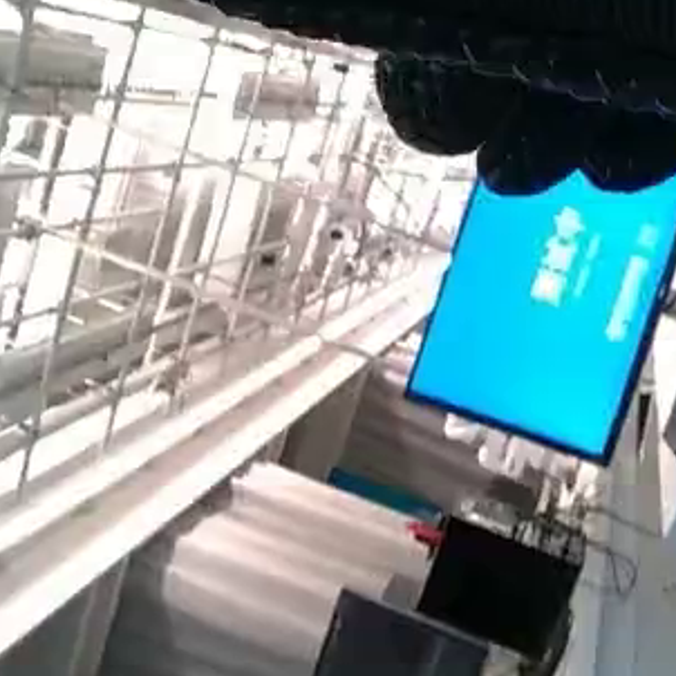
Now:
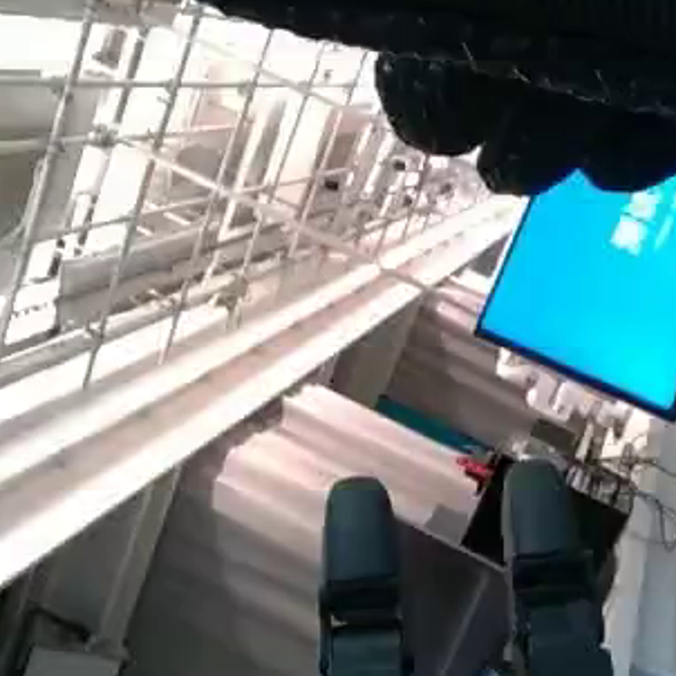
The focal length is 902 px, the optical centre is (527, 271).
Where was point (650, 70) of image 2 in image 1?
on the gripper
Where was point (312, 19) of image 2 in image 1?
on the gripper
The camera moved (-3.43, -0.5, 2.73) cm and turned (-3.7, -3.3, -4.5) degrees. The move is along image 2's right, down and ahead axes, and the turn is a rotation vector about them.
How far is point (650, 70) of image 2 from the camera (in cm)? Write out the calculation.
Match in image 1: it moves with the camera, so can't triangulate
Depth: about 6.7 cm
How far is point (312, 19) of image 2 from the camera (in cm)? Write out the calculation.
Match in image 1: it moves with the camera, so can't triangulate
Depth: about 7.5 cm
